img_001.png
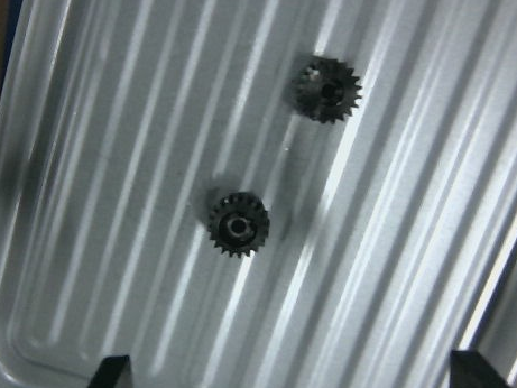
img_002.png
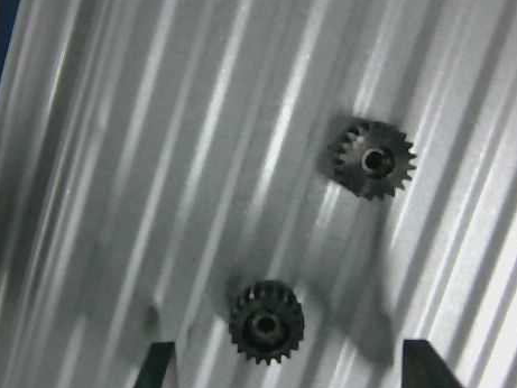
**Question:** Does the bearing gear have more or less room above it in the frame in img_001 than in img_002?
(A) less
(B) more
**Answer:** (A) less

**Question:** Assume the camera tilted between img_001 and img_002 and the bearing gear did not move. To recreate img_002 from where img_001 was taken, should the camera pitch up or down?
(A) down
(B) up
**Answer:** (B) up

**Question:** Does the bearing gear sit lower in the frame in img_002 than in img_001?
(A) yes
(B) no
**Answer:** (A) yes

